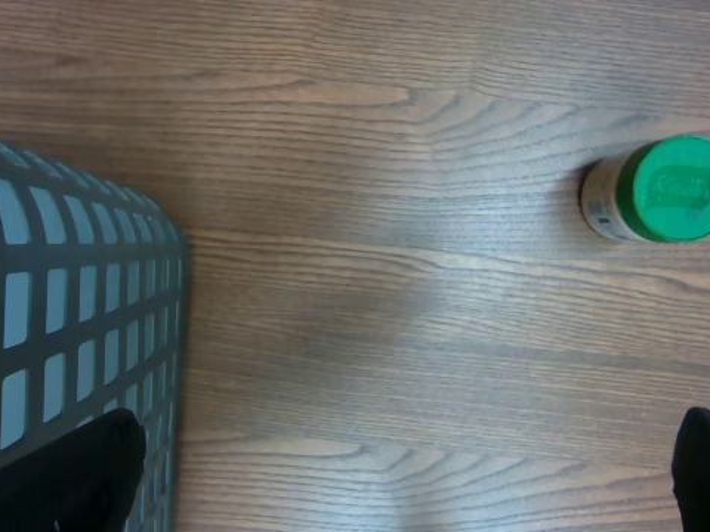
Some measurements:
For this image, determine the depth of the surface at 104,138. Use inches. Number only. 15.4
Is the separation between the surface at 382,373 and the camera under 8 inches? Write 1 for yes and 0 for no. 0
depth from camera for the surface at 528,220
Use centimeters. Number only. 36.8
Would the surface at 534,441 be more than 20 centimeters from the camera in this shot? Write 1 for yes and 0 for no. 1
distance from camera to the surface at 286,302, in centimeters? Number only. 39.0
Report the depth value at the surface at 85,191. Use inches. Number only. 9.6
